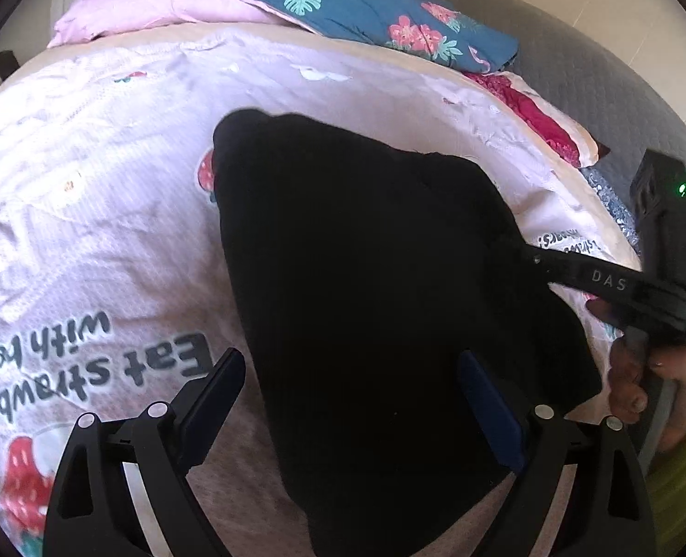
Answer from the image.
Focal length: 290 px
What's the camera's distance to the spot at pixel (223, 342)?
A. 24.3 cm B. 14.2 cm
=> B.
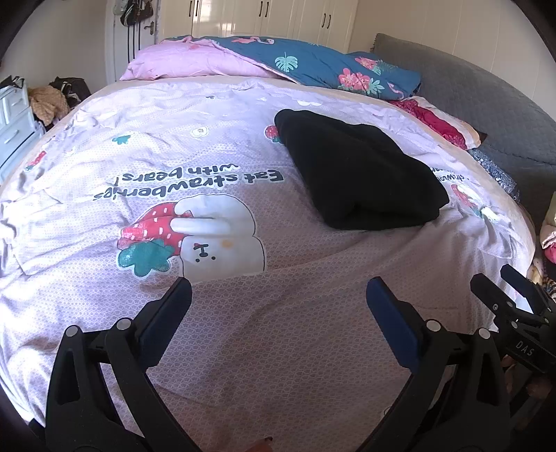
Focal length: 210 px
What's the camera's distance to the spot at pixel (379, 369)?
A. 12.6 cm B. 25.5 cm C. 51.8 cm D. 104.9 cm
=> A.
